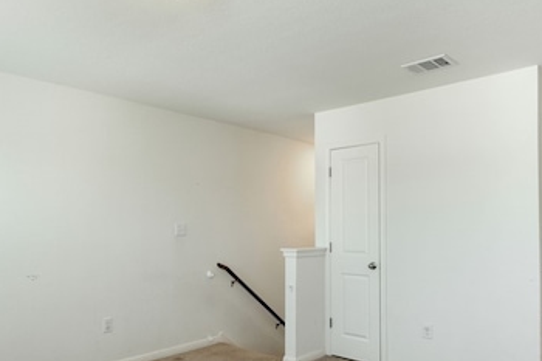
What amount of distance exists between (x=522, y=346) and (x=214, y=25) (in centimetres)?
303

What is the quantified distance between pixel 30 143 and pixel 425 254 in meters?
3.31

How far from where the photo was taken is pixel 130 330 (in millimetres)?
3877

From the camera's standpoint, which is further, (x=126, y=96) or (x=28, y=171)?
(x=126, y=96)

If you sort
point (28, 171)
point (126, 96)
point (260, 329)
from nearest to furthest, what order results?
point (28, 171)
point (126, 96)
point (260, 329)

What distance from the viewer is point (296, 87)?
3799 mm

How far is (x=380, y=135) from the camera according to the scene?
4.19 metres

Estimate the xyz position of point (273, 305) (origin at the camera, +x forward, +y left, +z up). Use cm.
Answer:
(544, -2, -156)

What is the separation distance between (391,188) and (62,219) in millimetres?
2820

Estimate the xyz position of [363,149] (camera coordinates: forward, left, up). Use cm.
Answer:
(431, -84, 27)

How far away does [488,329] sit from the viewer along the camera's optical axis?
11.3 feet

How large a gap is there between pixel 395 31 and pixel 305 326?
2.62m

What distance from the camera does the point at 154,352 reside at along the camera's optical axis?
4023 millimetres

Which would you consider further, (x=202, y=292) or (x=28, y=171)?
(x=202, y=292)

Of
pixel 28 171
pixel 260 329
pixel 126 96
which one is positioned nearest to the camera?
pixel 28 171

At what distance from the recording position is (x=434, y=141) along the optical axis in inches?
153

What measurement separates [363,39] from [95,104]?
2285mm

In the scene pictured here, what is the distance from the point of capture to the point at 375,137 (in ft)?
13.9

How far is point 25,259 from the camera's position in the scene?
3243mm

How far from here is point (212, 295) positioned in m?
4.65

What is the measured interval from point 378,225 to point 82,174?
2639mm

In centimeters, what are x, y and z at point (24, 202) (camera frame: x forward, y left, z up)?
(328, 191, -17)
